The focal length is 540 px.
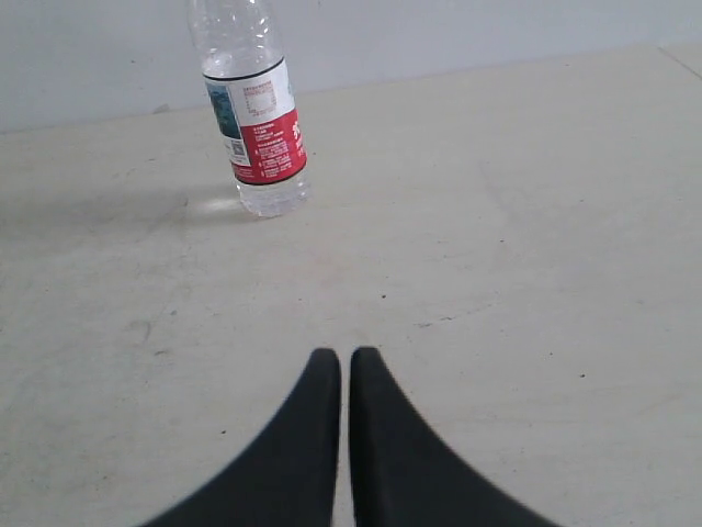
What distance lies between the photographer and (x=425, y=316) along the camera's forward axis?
0.34m

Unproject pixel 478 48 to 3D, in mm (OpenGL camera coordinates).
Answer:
(150, 222, -630)

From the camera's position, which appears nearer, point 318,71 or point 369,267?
point 369,267

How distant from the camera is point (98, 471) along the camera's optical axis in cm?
28.7

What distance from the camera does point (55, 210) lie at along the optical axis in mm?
511

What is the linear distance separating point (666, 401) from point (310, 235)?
0.850 ft

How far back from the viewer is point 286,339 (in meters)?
0.34

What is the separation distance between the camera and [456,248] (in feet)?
1.29

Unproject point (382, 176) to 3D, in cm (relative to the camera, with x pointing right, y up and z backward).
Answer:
(3.0, 5.8, -48.7)

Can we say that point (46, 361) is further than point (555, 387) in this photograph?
Yes

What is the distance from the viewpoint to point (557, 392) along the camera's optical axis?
0.29 metres

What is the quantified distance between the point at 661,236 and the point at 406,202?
18.5 centimetres

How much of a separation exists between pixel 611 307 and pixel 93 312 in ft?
1.14

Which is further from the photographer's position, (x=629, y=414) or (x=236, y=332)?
(x=236, y=332)

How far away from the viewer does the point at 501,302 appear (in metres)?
0.35

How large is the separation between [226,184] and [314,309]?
0.649 ft

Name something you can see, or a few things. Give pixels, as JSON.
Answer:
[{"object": "water bottle", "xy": [256, 121]}]

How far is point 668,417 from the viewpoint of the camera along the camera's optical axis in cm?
27.1
